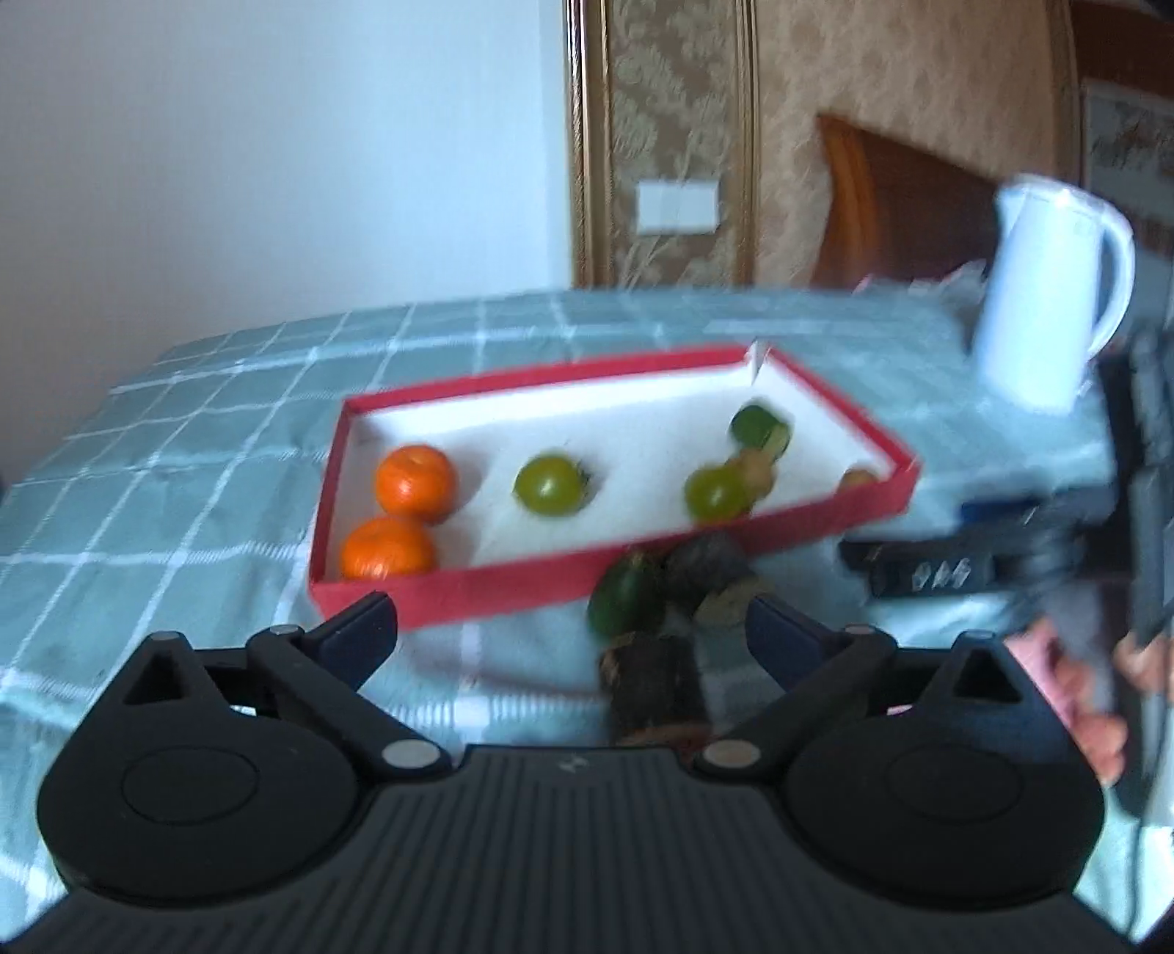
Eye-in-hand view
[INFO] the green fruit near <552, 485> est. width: 35 millimeters
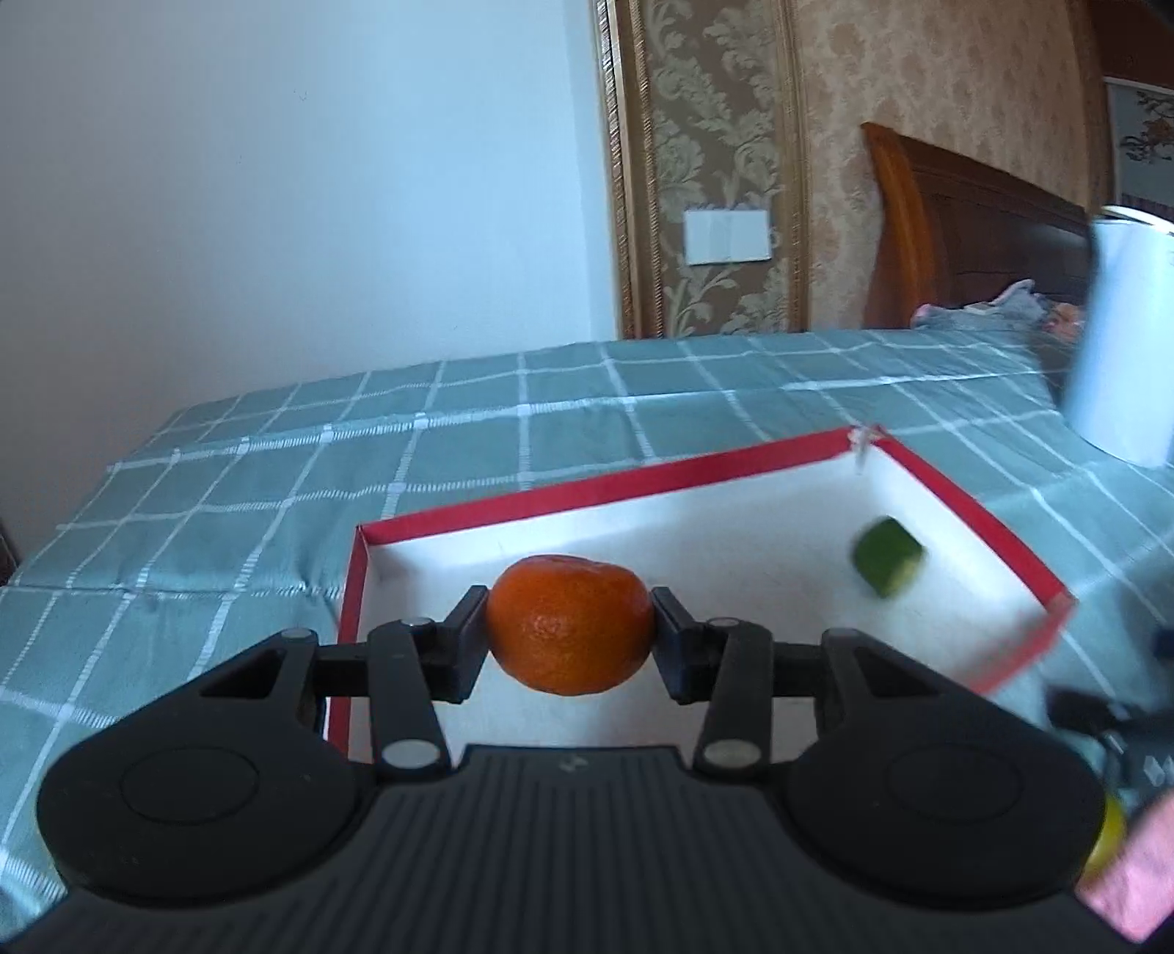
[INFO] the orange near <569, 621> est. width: 41 millimeters
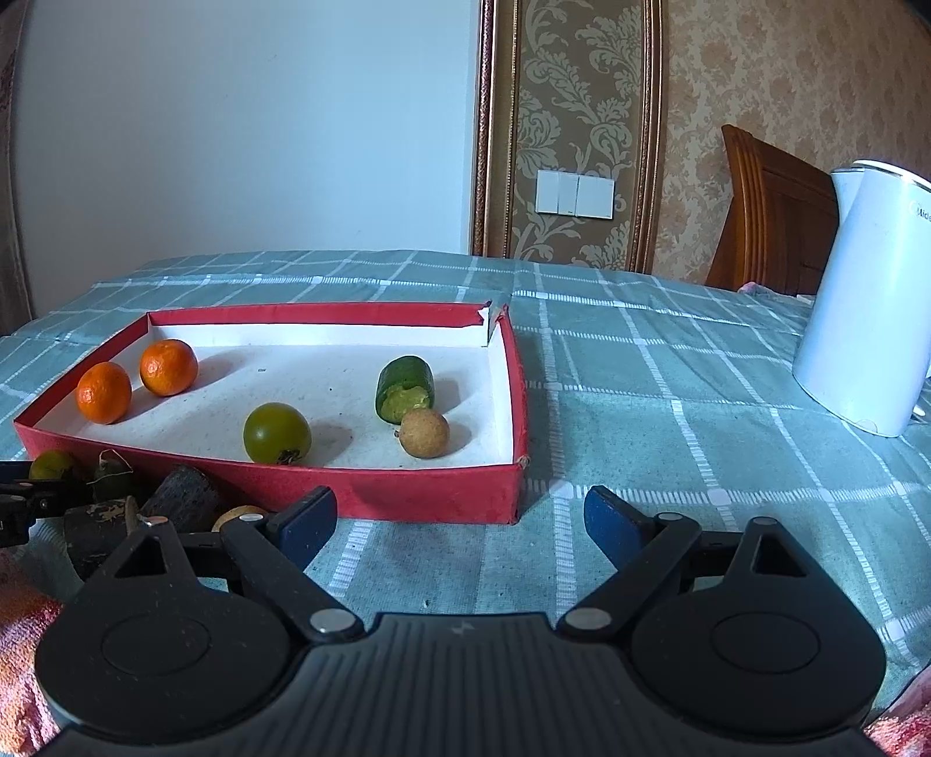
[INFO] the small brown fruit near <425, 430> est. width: 26 millimeters
